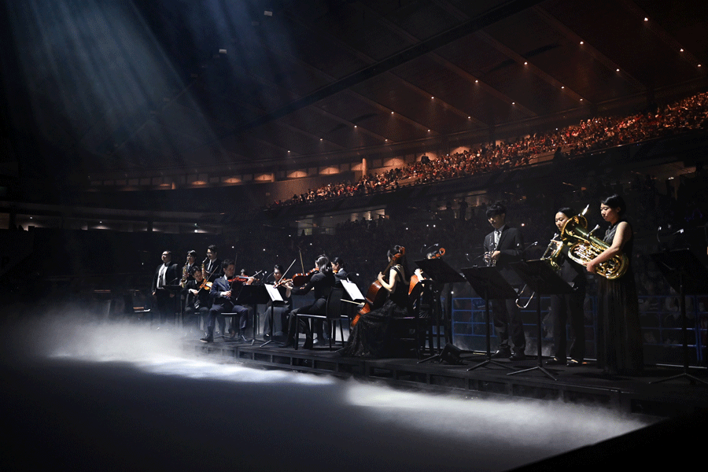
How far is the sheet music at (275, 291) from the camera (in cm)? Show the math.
Edges: (264, 284), (283, 301)
Actual span ≈ 35.0 cm
Span in the image = sqrt((283 - 264)^2 + (301 - 284)^2) = 25 px
Focal length ≈ 490 px
Depth = focal length * actual span / span in the image = 490 * 35.0 / 25 = 686.0 cm
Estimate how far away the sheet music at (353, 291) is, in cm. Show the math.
Edges: (340, 280), (364, 299)
Actual span ≈ 37.2 cm
Span in the image = sqrt((364 - 340)^2 + (299 - 280)^2) = 31 px
Depth = focal length * actual span / span in the image = 490 * 37.2 / 31 = 588.0 cm
